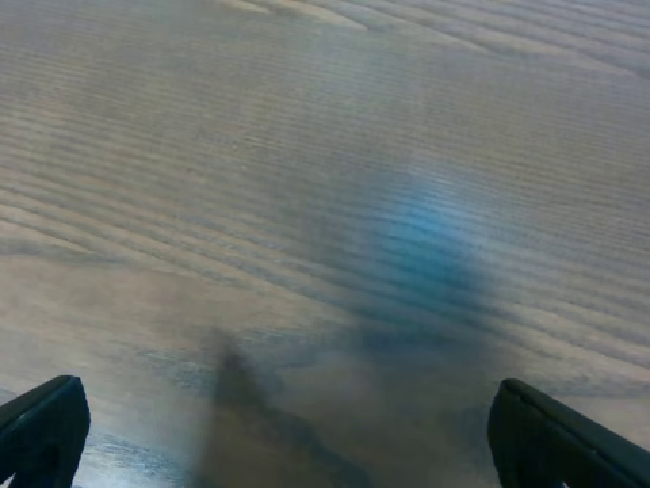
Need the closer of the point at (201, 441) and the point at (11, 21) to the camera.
point at (201, 441)
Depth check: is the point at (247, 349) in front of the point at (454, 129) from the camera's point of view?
Yep.
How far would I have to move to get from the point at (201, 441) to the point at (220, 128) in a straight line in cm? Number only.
15.0
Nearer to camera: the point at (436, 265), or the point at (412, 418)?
point at (412, 418)
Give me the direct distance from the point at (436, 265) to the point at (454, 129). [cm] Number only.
8.1
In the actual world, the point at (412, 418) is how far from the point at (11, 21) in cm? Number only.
31.5
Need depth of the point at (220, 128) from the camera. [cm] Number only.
22.7
